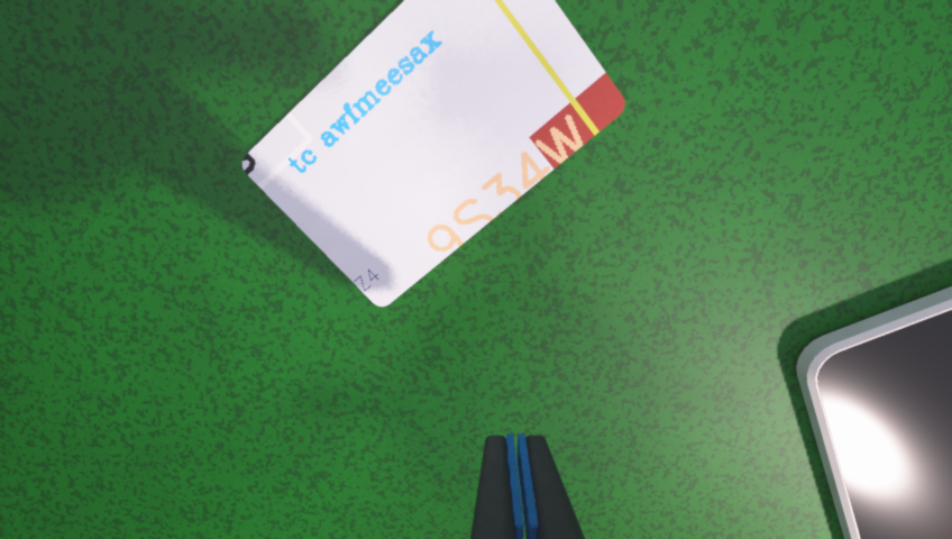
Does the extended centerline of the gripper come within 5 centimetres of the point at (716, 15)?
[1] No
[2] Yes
1
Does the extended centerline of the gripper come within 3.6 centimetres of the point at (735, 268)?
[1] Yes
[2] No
2
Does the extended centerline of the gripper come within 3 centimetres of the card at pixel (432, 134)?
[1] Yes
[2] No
2
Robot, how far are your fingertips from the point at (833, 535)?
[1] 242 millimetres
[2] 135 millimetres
2
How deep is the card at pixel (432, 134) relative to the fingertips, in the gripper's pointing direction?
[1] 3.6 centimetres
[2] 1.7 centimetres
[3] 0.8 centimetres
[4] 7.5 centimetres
1
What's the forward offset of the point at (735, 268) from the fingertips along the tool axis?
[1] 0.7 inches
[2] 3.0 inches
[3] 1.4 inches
3
